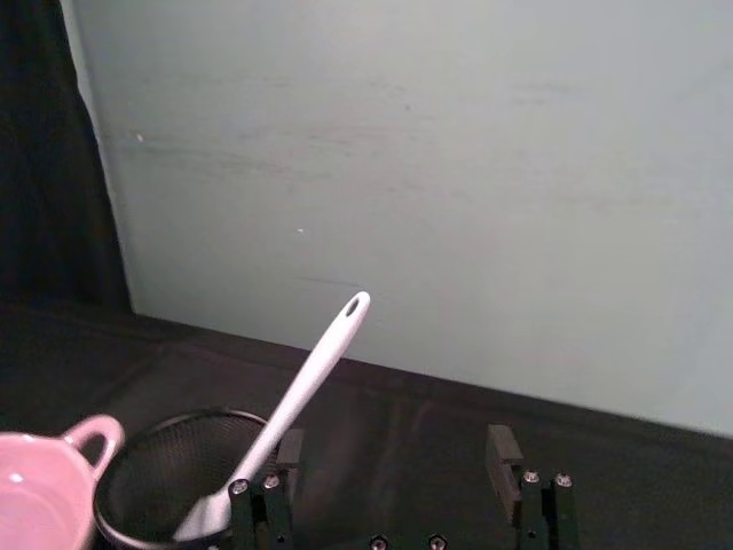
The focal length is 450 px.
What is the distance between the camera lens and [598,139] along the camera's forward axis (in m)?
0.606

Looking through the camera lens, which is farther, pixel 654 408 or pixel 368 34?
pixel 654 408

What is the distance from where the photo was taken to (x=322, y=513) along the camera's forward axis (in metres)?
0.321

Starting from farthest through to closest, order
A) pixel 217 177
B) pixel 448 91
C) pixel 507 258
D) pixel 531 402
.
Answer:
1. pixel 217 177
2. pixel 507 258
3. pixel 448 91
4. pixel 531 402

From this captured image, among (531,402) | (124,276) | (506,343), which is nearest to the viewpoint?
(531,402)

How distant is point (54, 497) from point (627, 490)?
398 mm

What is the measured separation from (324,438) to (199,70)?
2.122 feet

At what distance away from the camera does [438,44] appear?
2.048ft

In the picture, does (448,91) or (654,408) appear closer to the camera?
(448,91)

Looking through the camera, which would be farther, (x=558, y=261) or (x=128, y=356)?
(x=558, y=261)

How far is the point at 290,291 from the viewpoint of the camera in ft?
2.776

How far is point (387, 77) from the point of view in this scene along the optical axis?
0.661m

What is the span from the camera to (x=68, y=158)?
0.813 metres

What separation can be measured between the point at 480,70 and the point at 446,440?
1.620 ft

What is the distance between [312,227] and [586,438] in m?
0.538

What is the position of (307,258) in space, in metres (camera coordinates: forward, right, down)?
(0.810, -0.104, -0.031)

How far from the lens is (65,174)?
0.820 m

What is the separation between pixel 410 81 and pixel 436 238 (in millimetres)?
239

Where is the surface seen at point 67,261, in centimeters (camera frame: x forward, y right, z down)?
(87.2, -58.3, -2.7)

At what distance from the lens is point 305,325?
0.865 m

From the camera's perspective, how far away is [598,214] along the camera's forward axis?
64.0cm

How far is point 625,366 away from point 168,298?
864 mm

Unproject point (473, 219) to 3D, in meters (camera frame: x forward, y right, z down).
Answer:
(0.696, 0.166, -0.086)
